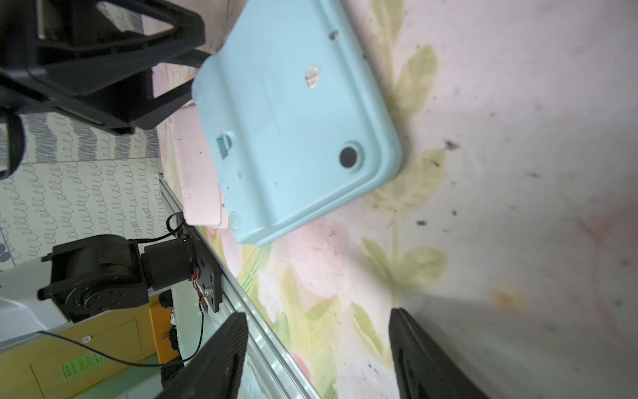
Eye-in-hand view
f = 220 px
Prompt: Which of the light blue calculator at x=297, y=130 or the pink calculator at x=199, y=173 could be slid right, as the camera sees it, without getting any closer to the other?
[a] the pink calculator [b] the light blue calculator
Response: [b] the light blue calculator

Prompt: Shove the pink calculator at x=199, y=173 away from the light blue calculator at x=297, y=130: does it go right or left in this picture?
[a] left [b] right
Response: [a] left

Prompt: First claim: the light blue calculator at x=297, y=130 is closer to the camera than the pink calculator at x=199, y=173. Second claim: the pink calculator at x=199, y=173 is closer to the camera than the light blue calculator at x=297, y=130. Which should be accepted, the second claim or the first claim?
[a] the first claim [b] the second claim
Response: [a] the first claim

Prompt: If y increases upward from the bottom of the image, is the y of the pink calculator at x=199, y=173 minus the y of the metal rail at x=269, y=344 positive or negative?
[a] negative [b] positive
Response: [b] positive

